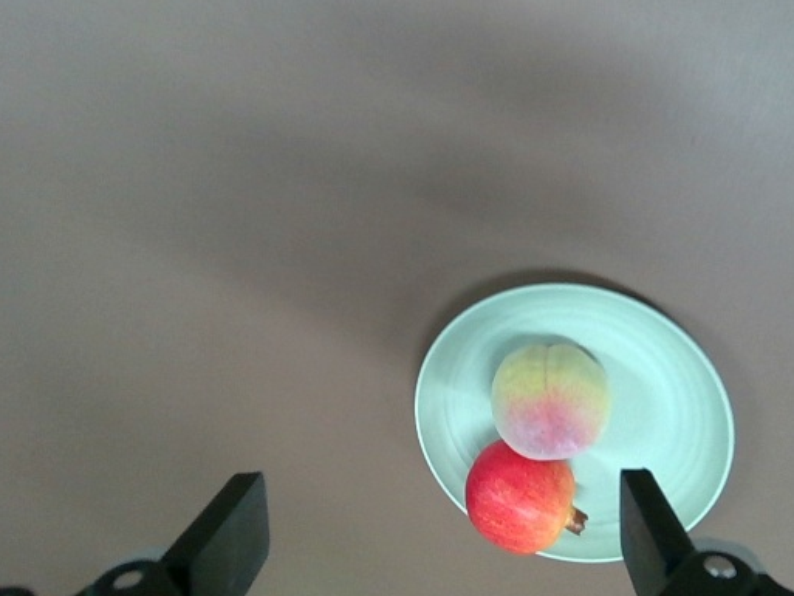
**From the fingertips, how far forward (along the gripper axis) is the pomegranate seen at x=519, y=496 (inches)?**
Roughly 8.9 in.

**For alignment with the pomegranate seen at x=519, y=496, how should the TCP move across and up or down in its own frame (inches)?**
1.5 in right, 4.9 in down.

